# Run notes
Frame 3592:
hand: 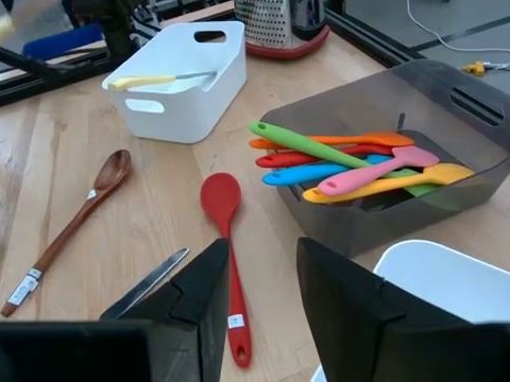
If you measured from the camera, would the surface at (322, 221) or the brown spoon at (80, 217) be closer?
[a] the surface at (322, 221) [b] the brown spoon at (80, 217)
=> a
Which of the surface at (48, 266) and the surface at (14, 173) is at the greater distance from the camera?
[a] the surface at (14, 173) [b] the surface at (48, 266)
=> a
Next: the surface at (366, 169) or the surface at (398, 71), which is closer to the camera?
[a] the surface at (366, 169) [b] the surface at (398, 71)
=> a
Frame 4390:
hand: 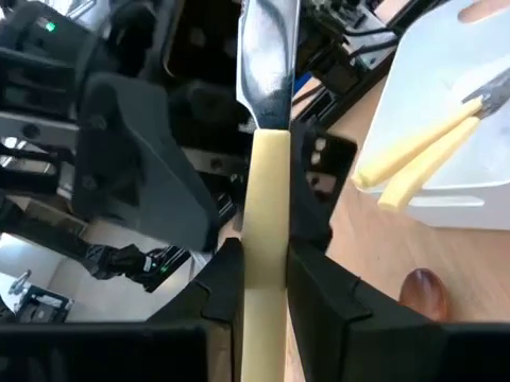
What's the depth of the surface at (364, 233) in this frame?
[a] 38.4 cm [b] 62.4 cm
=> a
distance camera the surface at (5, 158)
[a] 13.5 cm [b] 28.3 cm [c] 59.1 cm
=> a
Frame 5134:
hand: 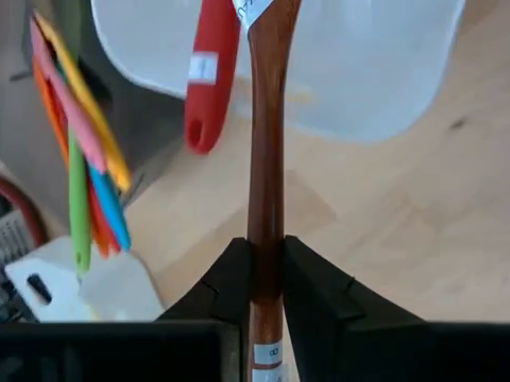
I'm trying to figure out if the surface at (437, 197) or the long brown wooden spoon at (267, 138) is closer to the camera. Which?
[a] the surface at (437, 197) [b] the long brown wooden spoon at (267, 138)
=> b
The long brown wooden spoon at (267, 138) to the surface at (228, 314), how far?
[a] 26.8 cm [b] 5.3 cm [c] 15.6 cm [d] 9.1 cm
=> b
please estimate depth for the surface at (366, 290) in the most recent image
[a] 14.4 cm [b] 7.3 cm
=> b
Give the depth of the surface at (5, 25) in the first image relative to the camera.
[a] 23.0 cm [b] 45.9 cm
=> a
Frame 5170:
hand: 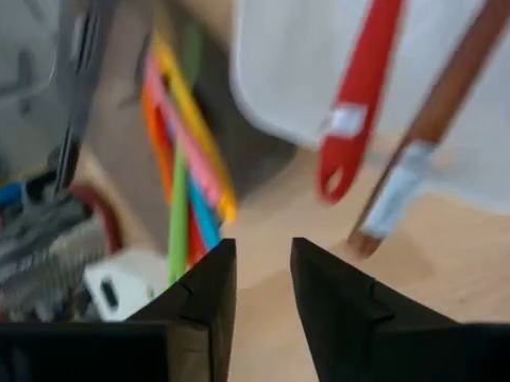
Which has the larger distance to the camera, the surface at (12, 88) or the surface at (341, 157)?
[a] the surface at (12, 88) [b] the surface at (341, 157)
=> a
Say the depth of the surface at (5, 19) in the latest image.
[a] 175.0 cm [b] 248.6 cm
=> b
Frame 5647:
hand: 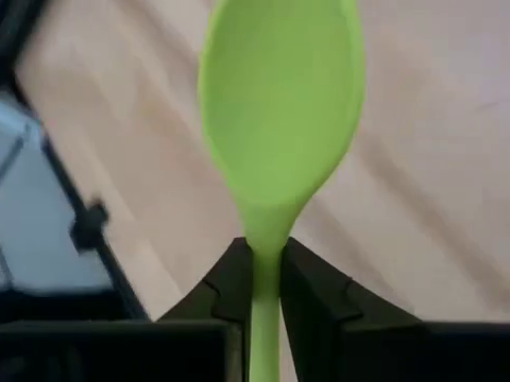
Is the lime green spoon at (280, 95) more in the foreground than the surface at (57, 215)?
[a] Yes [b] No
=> a
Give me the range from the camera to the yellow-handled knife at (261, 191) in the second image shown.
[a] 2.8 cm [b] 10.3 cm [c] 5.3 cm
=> b
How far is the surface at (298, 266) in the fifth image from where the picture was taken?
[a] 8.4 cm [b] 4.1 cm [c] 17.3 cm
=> a
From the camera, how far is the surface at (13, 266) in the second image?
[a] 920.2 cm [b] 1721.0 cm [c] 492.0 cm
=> c
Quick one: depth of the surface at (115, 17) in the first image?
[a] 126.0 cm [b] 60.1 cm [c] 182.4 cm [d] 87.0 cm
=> b
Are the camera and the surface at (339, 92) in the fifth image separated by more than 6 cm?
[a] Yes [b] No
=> a
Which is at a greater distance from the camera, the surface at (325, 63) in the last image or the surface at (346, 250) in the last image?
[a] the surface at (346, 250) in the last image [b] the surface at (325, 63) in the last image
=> a
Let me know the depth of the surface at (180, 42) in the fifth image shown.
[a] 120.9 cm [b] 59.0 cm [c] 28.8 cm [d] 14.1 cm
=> c
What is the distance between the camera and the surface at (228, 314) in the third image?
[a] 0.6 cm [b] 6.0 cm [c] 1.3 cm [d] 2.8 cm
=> b
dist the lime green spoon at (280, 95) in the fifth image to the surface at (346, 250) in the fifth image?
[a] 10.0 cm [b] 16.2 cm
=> b
